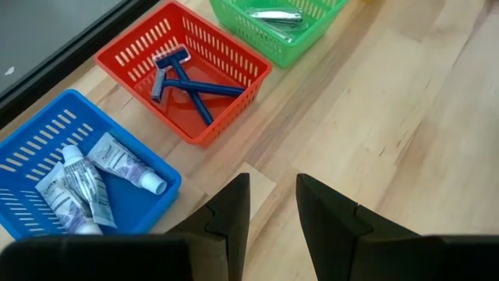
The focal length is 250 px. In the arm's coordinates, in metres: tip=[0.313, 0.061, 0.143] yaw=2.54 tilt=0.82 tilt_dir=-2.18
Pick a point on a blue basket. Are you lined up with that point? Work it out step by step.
Blue basket: at (32, 140)
Going straight down, the gripper lands at: (261, 232)
Offset right in the image ≈ -0.217 m
Offset up in the image ≈ 0.076 m
Image right, in the arm's axes = (cos(yaw), sin(yaw)) = (cos(2.54), sin(2.54)) = (-0.824, 0.566)
Image up, in the arm's axes = (-sin(yaw), cos(yaw)) = (-0.566, -0.824)
Move = offset right × image right + offset up × image up = -0.217 × (-0.824, 0.566) + 0.076 × (-0.566, -0.824) = (0.136, -0.185) m
New position = tip + move = (0.313, 0.061) + (0.136, -0.185) = (0.449, -0.124) m
Length of the move = √(0.136² + (-0.185)²) = 0.230 m
Lined up (within 0.02 m)? 0.230 ≥ 0.02, so no
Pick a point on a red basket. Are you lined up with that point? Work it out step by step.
Red basket: at (226, 47)
Going straight down, the gripper lands at: (261, 232)
Offset right in the image ≈ -0.037 m
Offset up in the image ≈ 0.183 m
Image right, in the arm's axes = (cos(yaw), sin(yaw)) = (cos(2.54), sin(2.54)) = (-0.824, 0.566)
Image up, in the arm's axes = (-sin(yaw), cos(yaw)) = (-0.566, -0.824)
Move = offset right × image right + offset up × image up = -0.037 × (-0.824, 0.566) + 0.183 × (-0.566, -0.824) = (-0.073, -0.172) m
New position = tip + move = (0.313, 0.061) + (-0.073, -0.172) = (0.240, -0.111) m
Length of the move = √((-0.073)² + (-0.172)²) = 0.187 m
Lined up (within 0.02 m)? 0.187 ≥ 0.02, so no
